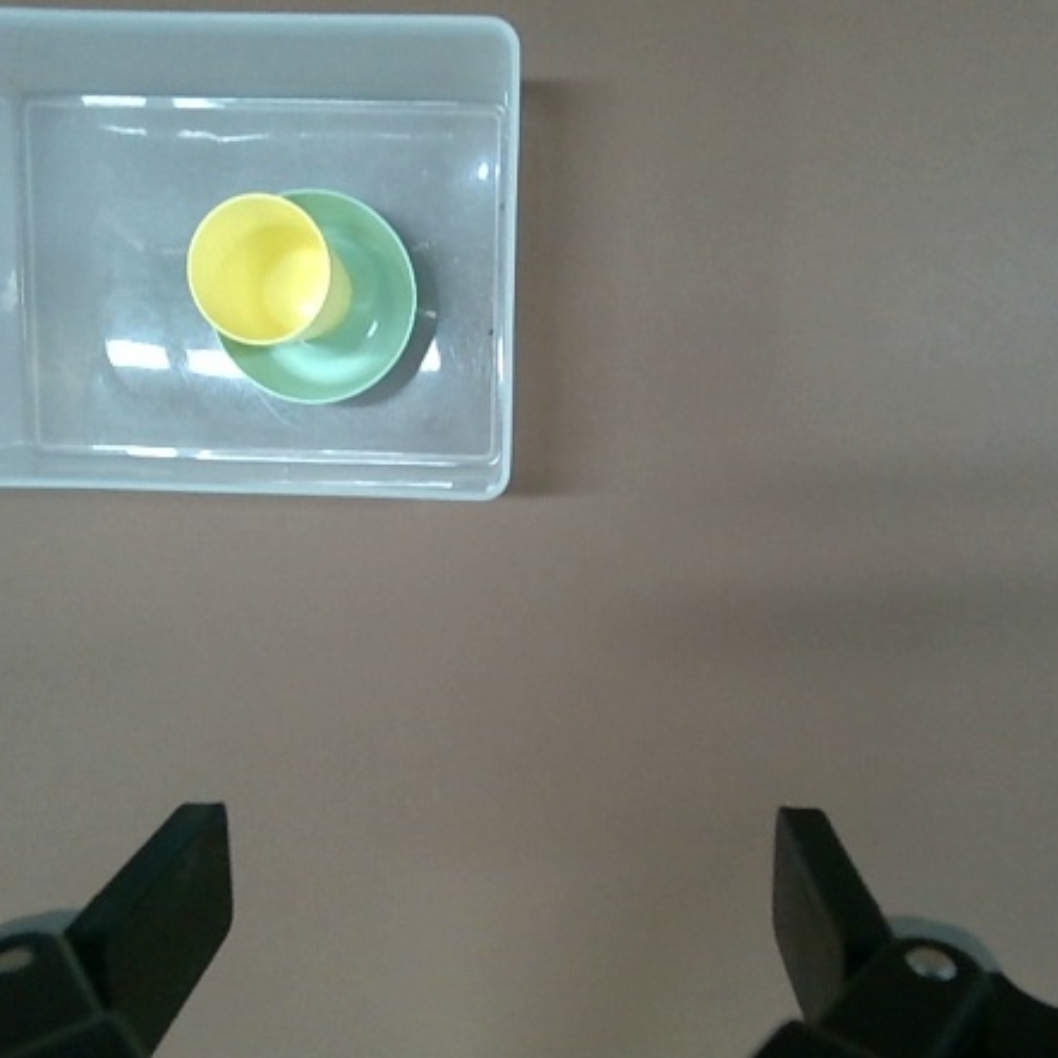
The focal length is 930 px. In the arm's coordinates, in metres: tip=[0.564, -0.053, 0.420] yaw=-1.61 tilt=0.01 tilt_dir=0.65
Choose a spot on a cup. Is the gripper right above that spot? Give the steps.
Cup: at (269, 281)
Spot straight below the gripper: (550, 558)
Gap right in the image ≈ -0.153 m
Gap up in the image ≈ 0.167 m
Image right, in the arm's axes = (cos(yaw), sin(yaw)) = (cos(-1.61), sin(-1.61)) = (-0.039, -0.999)
Image up, in the arm's axes = (-sin(yaw), cos(yaw)) = (0.999, -0.039)
Move = gap right × image right + gap up × image up = -0.153 × (-0.039, -0.999) + 0.167 × (0.999, -0.039) = (0.173, 0.146) m
Goal = tip + move = (0.564, -0.053) + (0.173, 0.146) = (0.737, 0.093) m
Distance to move = √(0.173² + 0.146²) = 0.226 m
Lined up (within 0.02 m)? 0.226 ≥ 0.02, so no
